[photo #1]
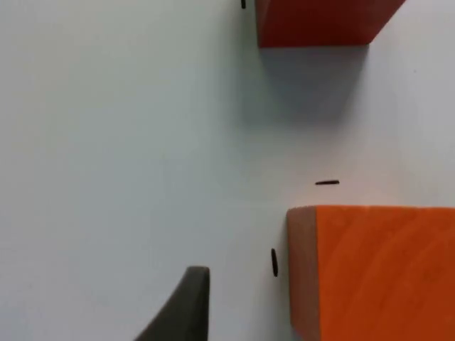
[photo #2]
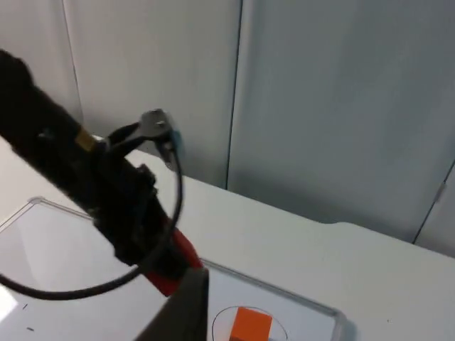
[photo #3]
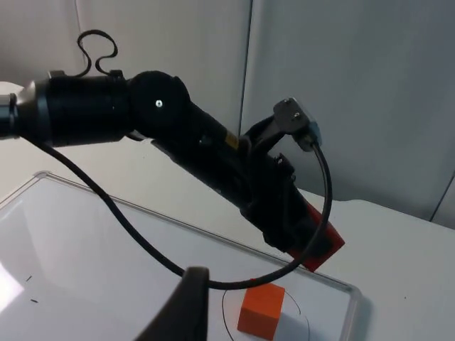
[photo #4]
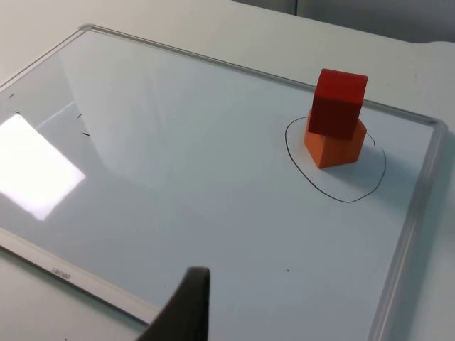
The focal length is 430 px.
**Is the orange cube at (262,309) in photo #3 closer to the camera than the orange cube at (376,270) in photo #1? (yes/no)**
No.

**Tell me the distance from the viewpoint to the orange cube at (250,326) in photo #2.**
56.7 cm.

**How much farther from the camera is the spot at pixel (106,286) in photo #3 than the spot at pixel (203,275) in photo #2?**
50.7 cm.

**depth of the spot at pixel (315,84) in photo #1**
18.8 cm.

